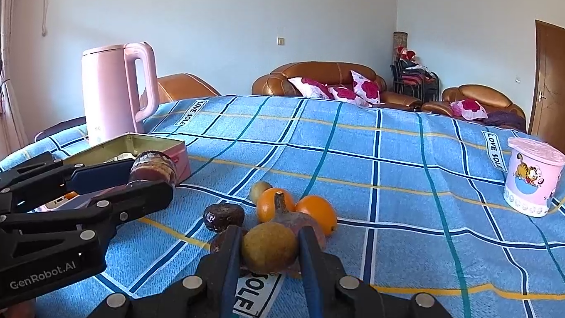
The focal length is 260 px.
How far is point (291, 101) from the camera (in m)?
0.506
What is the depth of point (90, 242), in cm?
8.2
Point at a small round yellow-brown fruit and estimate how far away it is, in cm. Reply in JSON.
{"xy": [270, 247], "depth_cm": 10.7}
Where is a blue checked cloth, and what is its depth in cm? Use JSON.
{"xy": [413, 185], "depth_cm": 28.5}
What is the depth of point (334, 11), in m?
2.940
